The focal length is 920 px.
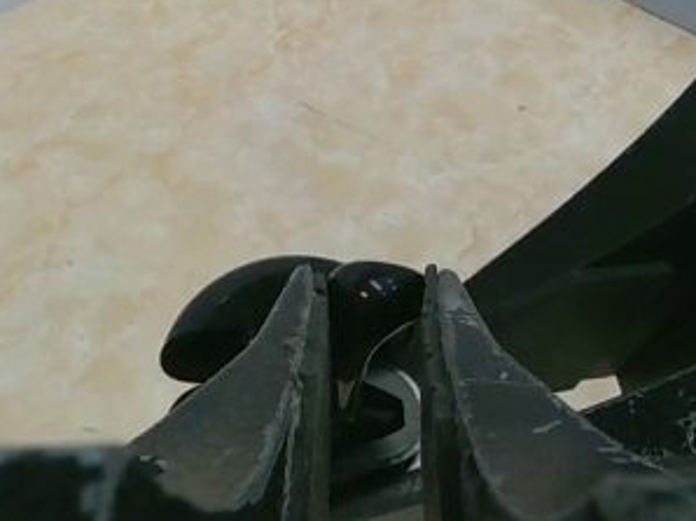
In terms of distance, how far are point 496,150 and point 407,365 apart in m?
0.45

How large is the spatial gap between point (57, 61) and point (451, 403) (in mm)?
612

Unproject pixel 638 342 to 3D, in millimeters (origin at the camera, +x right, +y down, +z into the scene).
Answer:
(63, 17, 197)

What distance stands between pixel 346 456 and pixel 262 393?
7.9cm

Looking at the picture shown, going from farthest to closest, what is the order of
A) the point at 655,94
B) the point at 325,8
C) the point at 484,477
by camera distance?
1. the point at 325,8
2. the point at 655,94
3. the point at 484,477

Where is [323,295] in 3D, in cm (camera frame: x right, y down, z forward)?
(-0.3, 0.5, 13.3)

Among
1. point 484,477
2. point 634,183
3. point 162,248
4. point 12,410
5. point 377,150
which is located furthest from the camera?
point 377,150

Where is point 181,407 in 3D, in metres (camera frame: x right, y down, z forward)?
(-0.017, 0.015, 0.093)

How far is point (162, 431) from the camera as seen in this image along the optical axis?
8.8 cm

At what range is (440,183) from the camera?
0.58 meters

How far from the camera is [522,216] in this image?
560 millimetres

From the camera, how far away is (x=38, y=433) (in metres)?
0.46

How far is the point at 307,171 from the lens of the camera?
22.84 inches

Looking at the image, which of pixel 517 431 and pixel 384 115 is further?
pixel 384 115

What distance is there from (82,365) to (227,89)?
23.2cm

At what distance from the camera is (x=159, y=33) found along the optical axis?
0.67 metres

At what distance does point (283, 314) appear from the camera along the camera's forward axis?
0.403ft

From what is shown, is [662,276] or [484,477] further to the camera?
[662,276]

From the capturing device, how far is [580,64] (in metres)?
0.66

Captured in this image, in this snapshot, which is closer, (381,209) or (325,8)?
(381,209)

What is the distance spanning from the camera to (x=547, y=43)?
67.5 cm

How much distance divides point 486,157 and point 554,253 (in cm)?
42.9

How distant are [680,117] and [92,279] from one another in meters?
0.42
